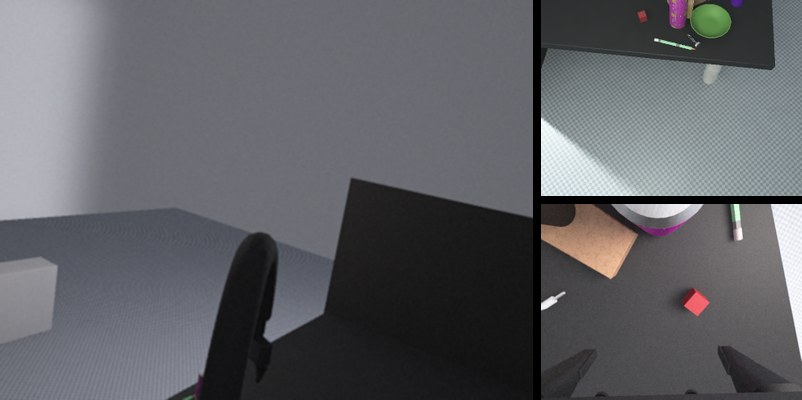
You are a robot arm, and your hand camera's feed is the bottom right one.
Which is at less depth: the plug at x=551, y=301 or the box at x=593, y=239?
box
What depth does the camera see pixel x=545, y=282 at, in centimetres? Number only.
21.4
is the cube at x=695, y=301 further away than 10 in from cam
no
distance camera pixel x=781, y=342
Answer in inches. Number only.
10.4
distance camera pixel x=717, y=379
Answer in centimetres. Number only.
28.2
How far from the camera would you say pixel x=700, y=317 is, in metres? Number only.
0.242
